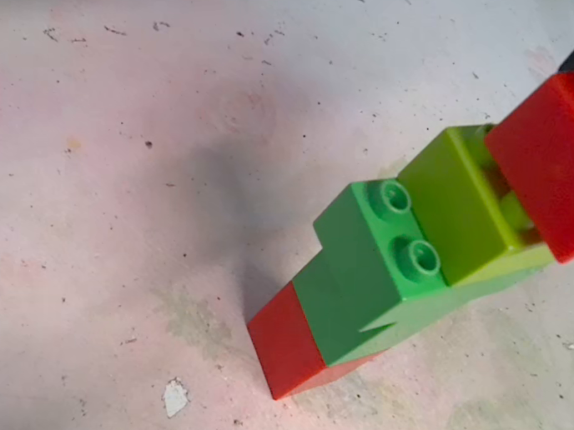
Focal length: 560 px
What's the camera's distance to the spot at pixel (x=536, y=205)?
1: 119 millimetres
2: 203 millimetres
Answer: 1: 119 millimetres
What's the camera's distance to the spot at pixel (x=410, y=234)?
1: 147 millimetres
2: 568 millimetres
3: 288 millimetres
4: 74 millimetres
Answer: 1: 147 millimetres
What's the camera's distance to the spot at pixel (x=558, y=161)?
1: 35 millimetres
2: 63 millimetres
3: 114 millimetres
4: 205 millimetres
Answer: 3: 114 millimetres
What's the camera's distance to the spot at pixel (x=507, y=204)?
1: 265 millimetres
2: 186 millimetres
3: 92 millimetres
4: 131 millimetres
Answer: 4: 131 millimetres
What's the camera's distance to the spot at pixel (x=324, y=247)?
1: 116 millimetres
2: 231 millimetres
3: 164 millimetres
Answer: 3: 164 millimetres
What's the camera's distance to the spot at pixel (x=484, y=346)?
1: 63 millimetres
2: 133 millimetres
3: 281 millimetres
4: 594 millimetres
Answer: 3: 281 millimetres
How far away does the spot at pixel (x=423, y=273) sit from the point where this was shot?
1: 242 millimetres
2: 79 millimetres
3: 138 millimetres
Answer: 3: 138 millimetres
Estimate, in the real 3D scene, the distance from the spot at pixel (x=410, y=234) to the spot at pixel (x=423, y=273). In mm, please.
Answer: 12 millimetres.
